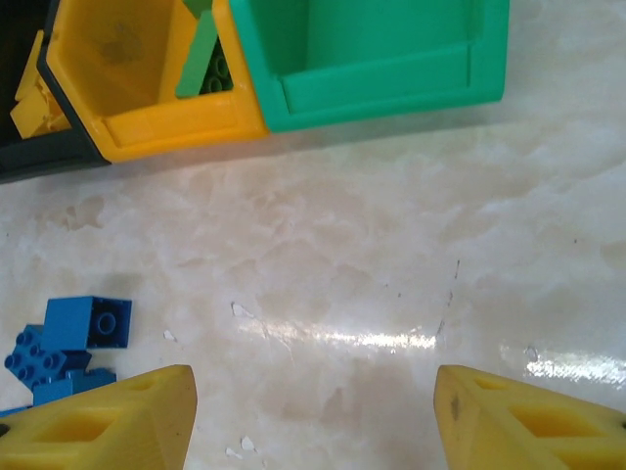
Input: To get the orange container located at (115, 58) to the horizontal middle of the wrist-camera image, which way does it need to be moved sideways?
Output: right
Input: What horizontal direction, left or right, takes the orange container located at (115, 58) to the green container located at (383, 64) in this picture?
Output: right
Input: Would the fingertips undershoot the level of the orange container located at (115, 58) were the gripper moved 4 in forward along its axis?
Output: yes
